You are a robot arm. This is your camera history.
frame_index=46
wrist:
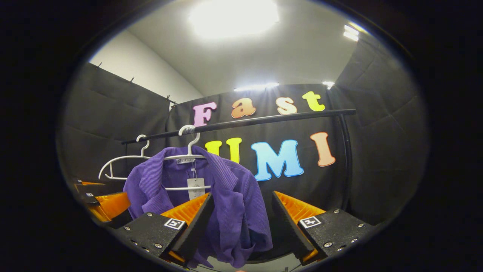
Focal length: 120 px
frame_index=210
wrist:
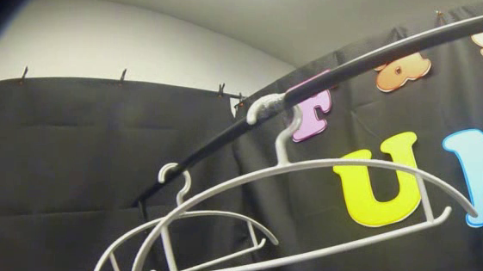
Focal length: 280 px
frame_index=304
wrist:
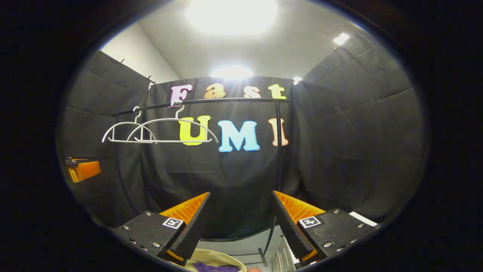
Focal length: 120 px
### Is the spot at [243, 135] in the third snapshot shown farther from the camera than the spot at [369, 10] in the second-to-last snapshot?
nope

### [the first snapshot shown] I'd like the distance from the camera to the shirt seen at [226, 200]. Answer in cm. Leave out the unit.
27.1

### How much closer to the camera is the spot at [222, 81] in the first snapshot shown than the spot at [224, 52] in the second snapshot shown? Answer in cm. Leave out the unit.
37.3

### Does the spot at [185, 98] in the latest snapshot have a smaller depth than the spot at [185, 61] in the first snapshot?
yep

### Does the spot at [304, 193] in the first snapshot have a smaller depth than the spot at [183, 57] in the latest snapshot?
yep

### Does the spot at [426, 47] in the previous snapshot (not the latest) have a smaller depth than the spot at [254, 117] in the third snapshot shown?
yep

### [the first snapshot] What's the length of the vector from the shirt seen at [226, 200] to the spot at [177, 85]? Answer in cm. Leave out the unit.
275.4

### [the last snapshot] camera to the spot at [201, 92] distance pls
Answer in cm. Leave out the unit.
115.0

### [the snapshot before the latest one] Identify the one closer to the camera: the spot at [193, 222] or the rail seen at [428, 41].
rail seen at [428, 41]

